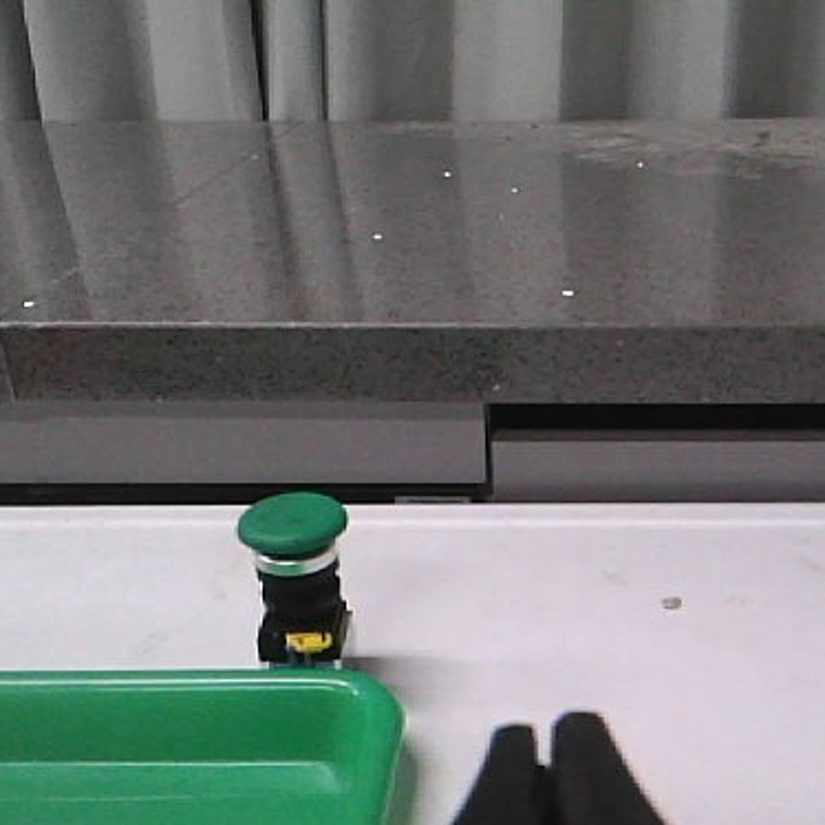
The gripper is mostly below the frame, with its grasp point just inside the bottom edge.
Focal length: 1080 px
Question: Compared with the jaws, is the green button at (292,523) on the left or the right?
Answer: Left

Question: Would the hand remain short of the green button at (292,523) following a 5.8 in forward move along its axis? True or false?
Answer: True

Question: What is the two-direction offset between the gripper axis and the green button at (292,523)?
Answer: Left 3.6 in; down 2.8 in

